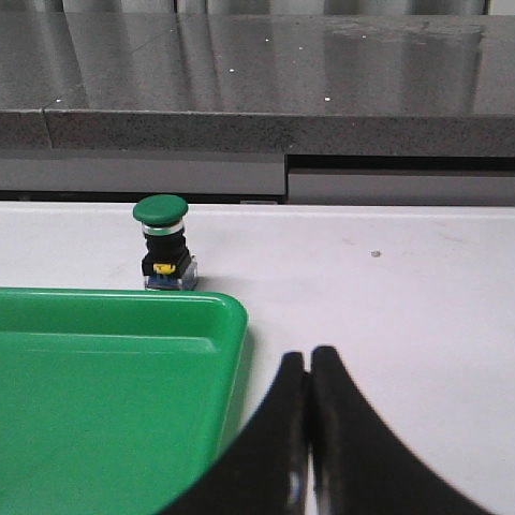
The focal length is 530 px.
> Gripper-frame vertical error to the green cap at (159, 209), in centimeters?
down 3.7cm
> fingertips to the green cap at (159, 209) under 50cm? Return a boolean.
true
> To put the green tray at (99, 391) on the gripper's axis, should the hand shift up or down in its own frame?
down
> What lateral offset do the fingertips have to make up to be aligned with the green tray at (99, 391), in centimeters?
left 13.1cm
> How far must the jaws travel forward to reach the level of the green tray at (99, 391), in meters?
0.177m
